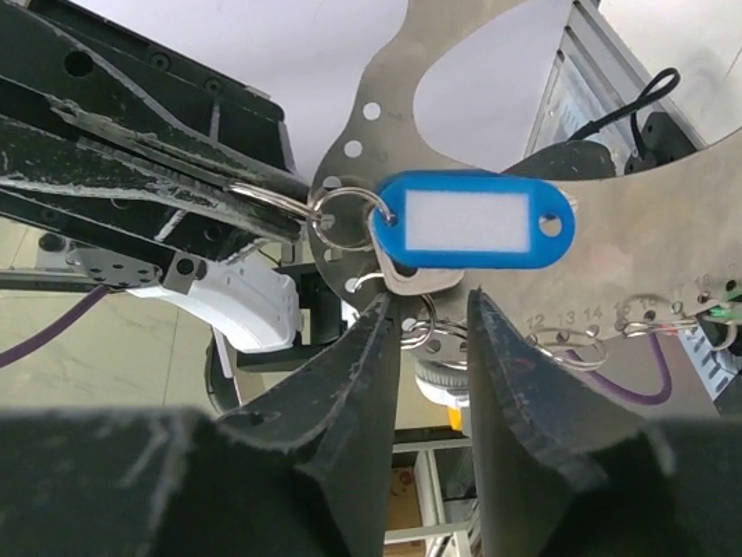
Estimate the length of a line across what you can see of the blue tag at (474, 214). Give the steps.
Physical span ≈ 2.4 cm
Opposite edges: (474, 172), (474, 268)
Apparent span = 268 - 172 = 96 px
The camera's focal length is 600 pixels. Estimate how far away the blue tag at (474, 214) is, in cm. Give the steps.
Depth = focal length · physical span / apparent span = 600 · 2.4 / 96 = 15.0 cm
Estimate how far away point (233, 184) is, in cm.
16.5
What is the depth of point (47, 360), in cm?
253.9
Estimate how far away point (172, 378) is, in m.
2.581
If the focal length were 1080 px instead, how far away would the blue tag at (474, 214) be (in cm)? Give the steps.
Depth = focal length · physical span / apparent span = 1080 · 2.4 / 96 = 27.0 cm
